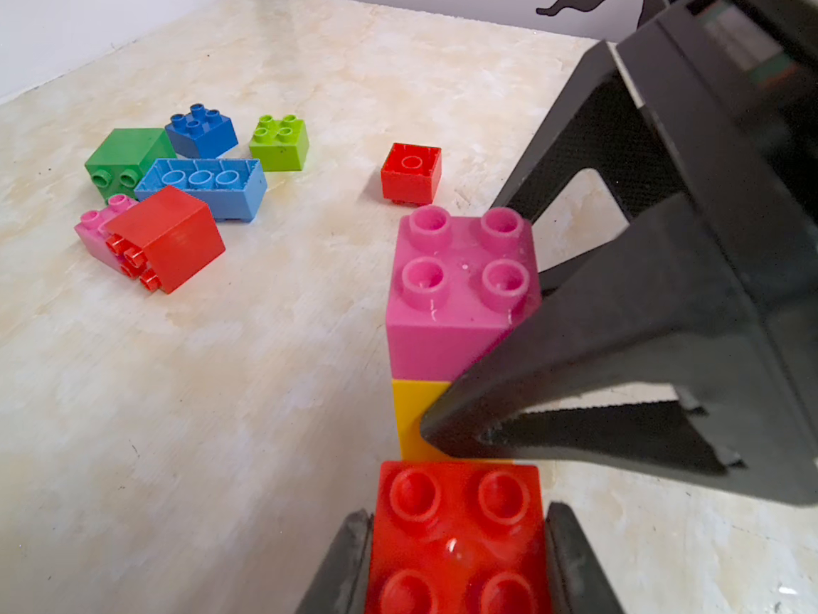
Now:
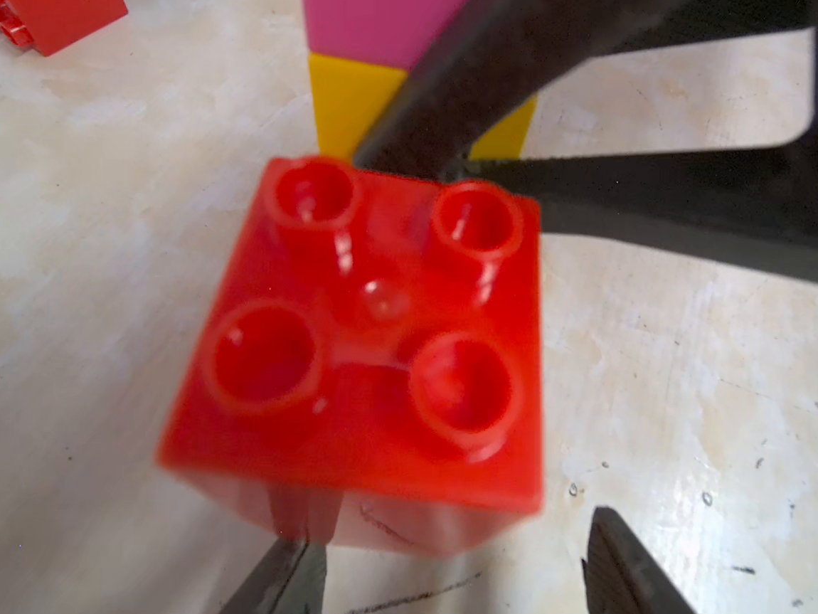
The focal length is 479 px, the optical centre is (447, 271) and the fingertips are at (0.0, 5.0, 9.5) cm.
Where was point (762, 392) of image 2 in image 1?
[772, 536]
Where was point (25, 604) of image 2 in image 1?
out of view
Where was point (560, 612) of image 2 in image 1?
out of view
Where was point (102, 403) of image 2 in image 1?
[221, 588]
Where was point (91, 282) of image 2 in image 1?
[208, 482]
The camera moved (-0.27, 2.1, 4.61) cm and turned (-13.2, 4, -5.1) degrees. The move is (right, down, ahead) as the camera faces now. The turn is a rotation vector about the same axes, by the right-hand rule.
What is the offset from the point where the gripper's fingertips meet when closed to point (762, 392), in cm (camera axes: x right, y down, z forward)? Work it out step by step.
In image 1: (772, 536)
Lens distortion: small
Without the rotation = (772, 536) rotated by (13.2, -4, 5.1) degrees = (681, 421)
Shift in x = 681 - 762 = -81 px
Pixels from centre = 681 - 447 = 234 px
Depth = (focal length * move right - pixels from centre * move ahead) / shift = (479 * (-0.27) - 234 * 4.61) / (-81) = (-129.33 - 1078.74) / (-81) = -1208.07 / (-81) = 14.9 cm
Right of the camera ~ 9.8 cm
Down from the camera ~ 3.5 cm
Offset = (right, down, depth) - fingertips = (9.8, 3.5, 14.9) - (0.0, 5.0, 9.5) = (9.8, -1.5, 5.4) cm
If I closed now, would that point be between the fingertips? no
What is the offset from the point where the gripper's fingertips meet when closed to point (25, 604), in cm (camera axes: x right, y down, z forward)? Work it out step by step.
In image 1: out of view, so can't triangulate
Depth by eye ~ 10.6 cm
Right of the camera ~ -9.4 cm
Down from the camera ~ 6.9 cm
Offset = (right, down, depth) - fingertips = (-9.4, 6.9, 10.6) - (0.0, 5.0, 9.5) = (-9.4, 1.9, 1.1) cm
If I closed now, would that point be between the fingertips? no
